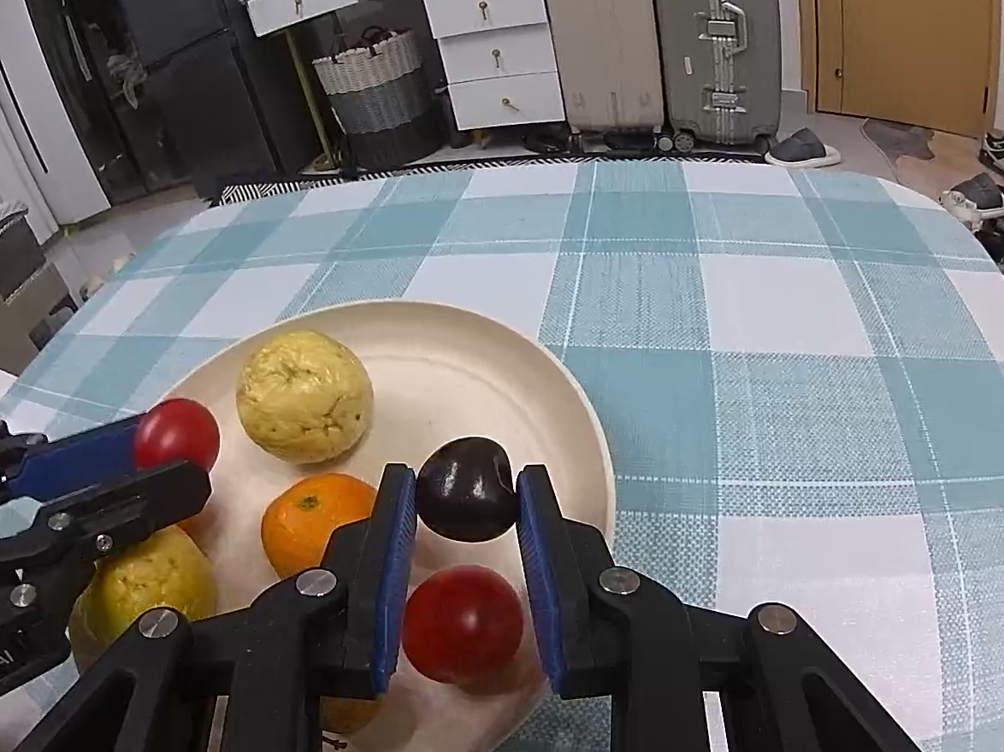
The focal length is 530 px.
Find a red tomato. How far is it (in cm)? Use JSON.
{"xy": [176, 433], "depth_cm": 15.0}
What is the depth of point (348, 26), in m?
1.830
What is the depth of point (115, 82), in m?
2.000
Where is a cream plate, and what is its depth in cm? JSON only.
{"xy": [491, 355], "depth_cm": 20.2}
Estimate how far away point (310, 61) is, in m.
1.849
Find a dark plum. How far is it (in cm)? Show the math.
Position in the image: (467, 489)
Endpoints: (456, 439), (473, 543)
Apparent size = √((473 - 456)² + (543 - 439)²) = 105 px
True size ≈ 2.5 cm
Distance = focal length × true size / apparent size = 530 × 2.5 / 105 = 12.6 cm
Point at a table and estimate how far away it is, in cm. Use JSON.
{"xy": [782, 312], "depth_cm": 20.6}
